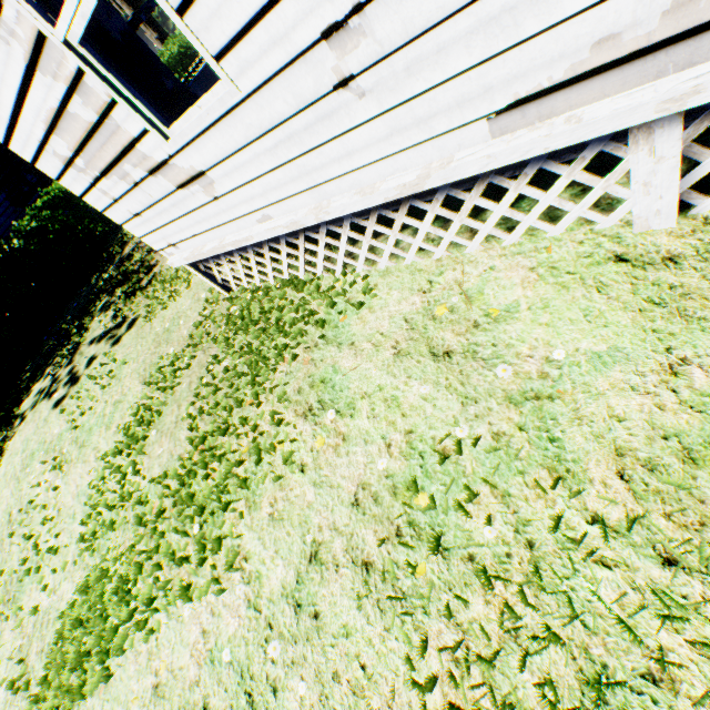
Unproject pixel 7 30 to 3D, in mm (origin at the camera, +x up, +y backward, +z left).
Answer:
(2176, -2381, 2332)

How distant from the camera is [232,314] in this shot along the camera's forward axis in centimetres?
507

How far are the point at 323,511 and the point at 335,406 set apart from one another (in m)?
0.83

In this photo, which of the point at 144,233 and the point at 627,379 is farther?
the point at 144,233

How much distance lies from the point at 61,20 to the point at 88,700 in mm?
4951

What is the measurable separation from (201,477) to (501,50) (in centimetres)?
385

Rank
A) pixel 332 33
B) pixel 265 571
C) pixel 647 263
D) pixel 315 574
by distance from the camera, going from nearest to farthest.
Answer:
pixel 332 33
pixel 647 263
pixel 315 574
pixel 265 571

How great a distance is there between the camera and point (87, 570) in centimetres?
417

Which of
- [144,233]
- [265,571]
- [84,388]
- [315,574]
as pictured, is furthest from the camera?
[84,388]

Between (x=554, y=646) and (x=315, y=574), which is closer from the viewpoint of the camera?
(x=554, y=646)

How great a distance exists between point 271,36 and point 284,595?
11.0 ft

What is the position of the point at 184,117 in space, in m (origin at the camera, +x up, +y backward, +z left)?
(1.75, -2.61, 1.25)

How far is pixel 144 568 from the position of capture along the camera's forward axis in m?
3.21

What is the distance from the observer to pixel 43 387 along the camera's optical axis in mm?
8883

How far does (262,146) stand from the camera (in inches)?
101

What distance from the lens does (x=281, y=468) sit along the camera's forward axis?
2975mm

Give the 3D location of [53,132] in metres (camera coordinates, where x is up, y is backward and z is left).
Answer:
(2.01, -3.20, 2.72)

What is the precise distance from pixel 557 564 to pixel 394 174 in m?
2.44

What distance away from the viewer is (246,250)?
13.7ft

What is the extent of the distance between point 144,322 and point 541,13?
766 cm

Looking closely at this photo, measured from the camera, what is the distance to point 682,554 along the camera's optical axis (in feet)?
4.71

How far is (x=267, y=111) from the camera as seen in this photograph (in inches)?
90.4

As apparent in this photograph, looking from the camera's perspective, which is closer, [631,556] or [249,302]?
[631,556]
